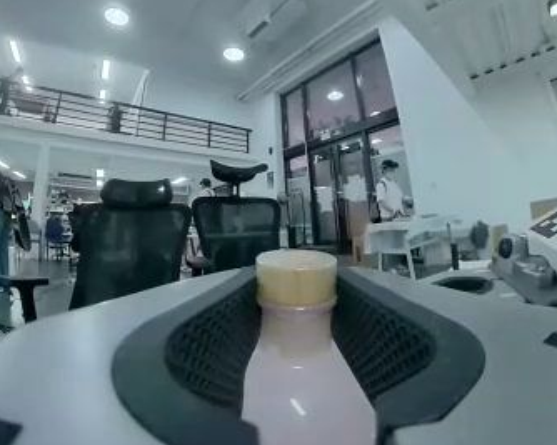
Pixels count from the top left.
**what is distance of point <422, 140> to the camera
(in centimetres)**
367.6

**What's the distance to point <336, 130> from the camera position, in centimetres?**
541.5

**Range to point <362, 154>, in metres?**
4.979

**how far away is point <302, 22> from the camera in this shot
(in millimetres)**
4670

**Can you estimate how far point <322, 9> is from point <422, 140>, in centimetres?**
381.4

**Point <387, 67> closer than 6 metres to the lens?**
Yes.

